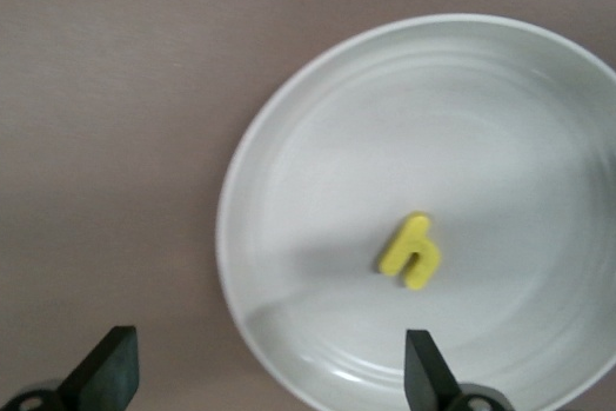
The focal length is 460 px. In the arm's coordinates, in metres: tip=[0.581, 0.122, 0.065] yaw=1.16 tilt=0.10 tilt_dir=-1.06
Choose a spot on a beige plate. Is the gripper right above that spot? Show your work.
Beige plate: pixel (315, 125)
Spot straight below the gripper: (289, 273)
Gap right in the image ≈ 0.013 m
Gap up in the image ≈ 0.071 m
Image right, in the arm's axes = (cos(yaw), sin(yaw)) = (cos(1.16), sin(1.16)) = (0.399, 0.917)
Image up, in the arm's axes = (-sin(yaw), cos(yaw)) = (-0.917, 0.399)
Move = gap right * image right + gap up * image up = 0.013 * (0.399, 0.917) + 0.071 * (-0.917, 0.399) = (-0.060, 0.040) m
Target = tip + move = (0.581, 0.122) + (-0.060, 0.040) = (0.521, 0.162) m
Length of the move = sqrt((-0.060)^2 + 0.040^2) = 0.072 m
Lined up (within 0.02 m)? 0.072 >= 0.02, so no
